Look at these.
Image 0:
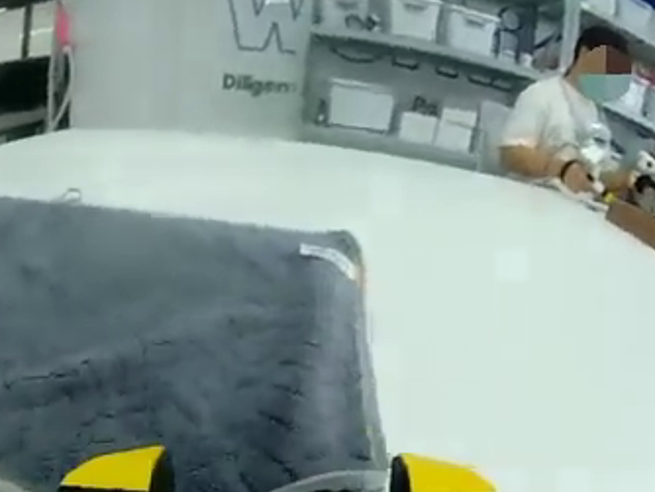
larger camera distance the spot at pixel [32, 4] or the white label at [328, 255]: the spot at pixel [32, 4]
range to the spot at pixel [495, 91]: 2.617 metres
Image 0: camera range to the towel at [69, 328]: 0.201 metres
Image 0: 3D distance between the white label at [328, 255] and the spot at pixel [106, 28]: 2.907 metres
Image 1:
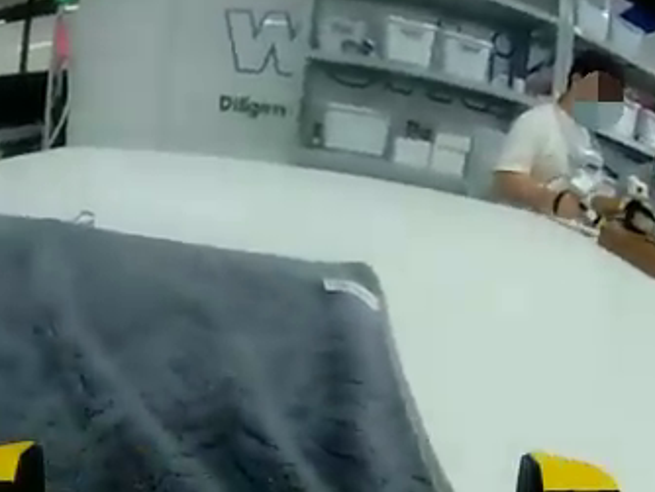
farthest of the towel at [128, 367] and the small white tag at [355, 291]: the small white tag
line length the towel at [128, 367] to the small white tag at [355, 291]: 0.194 metres
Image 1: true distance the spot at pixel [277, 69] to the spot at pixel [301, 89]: 0.714 metres
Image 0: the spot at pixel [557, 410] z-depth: 0.206 metres
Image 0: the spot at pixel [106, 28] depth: 2.292 metres
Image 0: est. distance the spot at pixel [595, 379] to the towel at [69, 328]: 0.347 metres
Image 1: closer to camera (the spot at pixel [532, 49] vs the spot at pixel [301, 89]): the spot at pixel [301, 89]
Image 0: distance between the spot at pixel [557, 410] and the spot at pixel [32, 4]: 4.374 metres
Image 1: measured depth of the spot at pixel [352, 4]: 2.454 metres
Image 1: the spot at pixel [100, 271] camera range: 0.312 metres
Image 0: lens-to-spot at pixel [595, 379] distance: 0.239 metres
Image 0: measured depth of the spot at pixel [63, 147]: 0.763 metres
